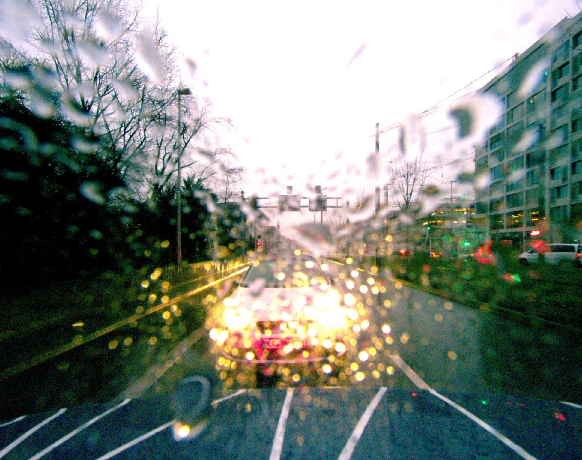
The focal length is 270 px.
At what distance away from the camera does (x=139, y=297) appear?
8.04 m

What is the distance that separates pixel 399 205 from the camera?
13.8 m

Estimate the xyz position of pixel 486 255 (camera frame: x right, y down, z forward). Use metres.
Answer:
(19.72, 2.64, 27.36)

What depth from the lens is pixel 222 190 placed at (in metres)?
25.6

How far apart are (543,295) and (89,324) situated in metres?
12.2

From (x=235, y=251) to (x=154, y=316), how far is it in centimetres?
2703

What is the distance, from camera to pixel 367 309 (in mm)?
7080

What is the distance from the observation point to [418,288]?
9.50 meters

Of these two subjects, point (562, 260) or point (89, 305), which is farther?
point (562, 260)

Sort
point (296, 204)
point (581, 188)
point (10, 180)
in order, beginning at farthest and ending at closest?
point (581, 188)
point (296, 204)
point (10, 180)

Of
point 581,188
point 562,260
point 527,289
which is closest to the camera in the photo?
point 527,289

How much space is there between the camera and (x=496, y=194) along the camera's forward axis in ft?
178

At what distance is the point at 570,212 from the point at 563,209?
4.24 ft

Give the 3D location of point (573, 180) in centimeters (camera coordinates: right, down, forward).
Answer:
(3789, -649, 3713)

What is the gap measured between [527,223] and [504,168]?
12040mm

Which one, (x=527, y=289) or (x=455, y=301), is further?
(x=527, y=289)

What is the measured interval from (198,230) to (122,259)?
1000 centimetres

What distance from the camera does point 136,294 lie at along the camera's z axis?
26.1ft

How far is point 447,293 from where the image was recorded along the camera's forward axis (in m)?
8.24

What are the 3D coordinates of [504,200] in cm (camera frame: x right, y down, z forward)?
(4025, -550, 5190)

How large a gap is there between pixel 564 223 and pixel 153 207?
5118 cm

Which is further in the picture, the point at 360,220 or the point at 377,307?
the point at 360,220

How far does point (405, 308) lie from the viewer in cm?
706
